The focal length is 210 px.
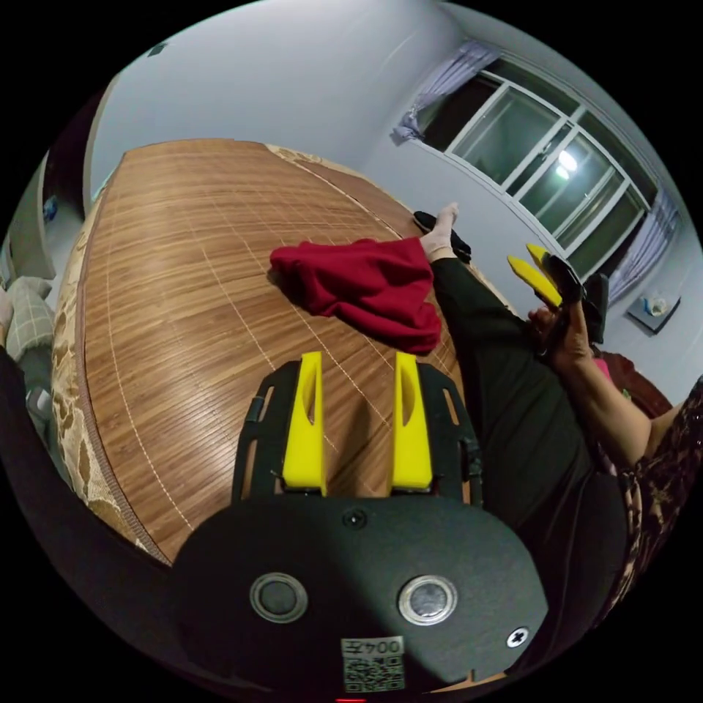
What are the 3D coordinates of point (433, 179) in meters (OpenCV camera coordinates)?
(0.869, -1.947, 1.642)

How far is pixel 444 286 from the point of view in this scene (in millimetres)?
509

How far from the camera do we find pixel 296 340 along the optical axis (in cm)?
23.7

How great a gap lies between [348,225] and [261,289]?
1.294 ft

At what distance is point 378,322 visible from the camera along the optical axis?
0.953 feet

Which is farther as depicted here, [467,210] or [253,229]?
[467,210]

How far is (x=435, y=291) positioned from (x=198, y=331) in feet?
1.827

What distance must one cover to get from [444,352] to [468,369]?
0.059 meters

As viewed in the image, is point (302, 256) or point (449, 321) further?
point (449, 321)

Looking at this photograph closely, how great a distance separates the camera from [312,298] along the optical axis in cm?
26.2

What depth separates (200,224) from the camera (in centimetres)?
25.2

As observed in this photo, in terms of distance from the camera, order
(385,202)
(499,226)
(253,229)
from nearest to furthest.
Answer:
(253,229) → (385,202) → (499,226)

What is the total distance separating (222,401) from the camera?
16.0 centimetres

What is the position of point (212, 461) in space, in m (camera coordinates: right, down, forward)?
(-0.114, 0.084, 0.131)

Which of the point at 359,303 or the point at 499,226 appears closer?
the point at 359,303

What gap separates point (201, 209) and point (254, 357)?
1.164 ft

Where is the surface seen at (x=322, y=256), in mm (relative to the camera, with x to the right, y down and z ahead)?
(-41, -132, 248)

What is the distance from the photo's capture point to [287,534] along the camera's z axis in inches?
1.62

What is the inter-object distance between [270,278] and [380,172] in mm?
2747

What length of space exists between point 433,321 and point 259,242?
324 millimetres

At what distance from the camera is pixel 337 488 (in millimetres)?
170

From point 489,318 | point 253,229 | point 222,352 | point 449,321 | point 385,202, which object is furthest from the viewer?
point 385,202

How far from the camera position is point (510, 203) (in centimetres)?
133.1
